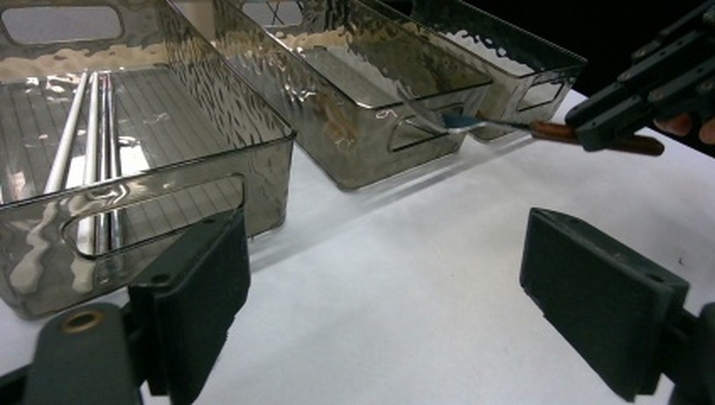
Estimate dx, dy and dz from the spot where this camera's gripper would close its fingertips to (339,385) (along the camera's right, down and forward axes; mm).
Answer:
(-19, 86, 73)

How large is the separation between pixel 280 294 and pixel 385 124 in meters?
0.135

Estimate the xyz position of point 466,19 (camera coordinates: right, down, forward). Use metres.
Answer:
(0.158, -0.266, 0.527)

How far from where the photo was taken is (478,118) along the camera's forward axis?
32.2 cm

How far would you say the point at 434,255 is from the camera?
0.264 m

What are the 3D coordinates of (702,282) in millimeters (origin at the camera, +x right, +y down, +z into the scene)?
(280, 65, 295)

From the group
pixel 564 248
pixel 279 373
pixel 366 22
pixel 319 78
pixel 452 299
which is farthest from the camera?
pixel 366 22

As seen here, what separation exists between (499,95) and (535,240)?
30.6 centimetres

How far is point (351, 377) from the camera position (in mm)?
191

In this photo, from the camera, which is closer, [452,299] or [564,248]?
[564,248]

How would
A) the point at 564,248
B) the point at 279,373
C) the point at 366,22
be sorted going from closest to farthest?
the point at 564,248 → the point at 279,373 → the point at 366,22

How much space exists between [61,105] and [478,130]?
38.9 centimetres

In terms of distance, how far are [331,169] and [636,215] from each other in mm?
296

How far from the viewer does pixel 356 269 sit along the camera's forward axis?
0.242 meters

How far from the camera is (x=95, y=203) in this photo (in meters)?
0.158

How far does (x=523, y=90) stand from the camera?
14.33 inches

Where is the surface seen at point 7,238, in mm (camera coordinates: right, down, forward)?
(-140, 14, 146)

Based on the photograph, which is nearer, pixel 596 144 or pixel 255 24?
pixel 596 144

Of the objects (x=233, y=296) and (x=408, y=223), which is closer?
(x=233, y=296)

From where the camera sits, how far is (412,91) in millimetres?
401

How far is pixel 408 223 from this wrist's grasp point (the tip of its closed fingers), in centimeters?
17.1

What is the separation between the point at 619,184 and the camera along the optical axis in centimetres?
38.4

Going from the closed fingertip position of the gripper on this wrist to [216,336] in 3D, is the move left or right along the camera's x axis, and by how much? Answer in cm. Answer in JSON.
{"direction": "left", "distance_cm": 4.0}

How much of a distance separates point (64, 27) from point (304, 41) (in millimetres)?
252

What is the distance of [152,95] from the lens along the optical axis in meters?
0.341

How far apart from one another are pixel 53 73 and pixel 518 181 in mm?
447

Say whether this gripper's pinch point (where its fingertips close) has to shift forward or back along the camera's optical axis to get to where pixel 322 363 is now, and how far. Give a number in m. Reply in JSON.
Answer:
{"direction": "forward", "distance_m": 0.080}
